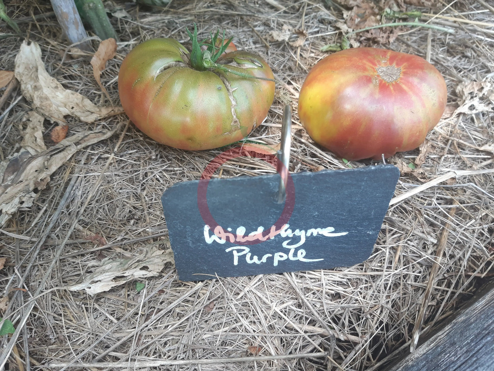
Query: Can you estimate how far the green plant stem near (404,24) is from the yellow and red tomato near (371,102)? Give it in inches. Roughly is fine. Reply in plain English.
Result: A string stretched from the yellow and red tomato near (371,102) to the green plant stem near (404,24) would measure 5 in.
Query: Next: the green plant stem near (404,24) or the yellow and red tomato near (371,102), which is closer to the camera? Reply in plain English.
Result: In the comparison between the green plant stem near (404,24) and the yellow and red tomato near (371,102), the closer to the camera is the yellow and red tomato.
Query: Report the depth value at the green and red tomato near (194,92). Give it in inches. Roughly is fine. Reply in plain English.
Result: The green and red tomato near (194,92) is at a depth of 11 in.
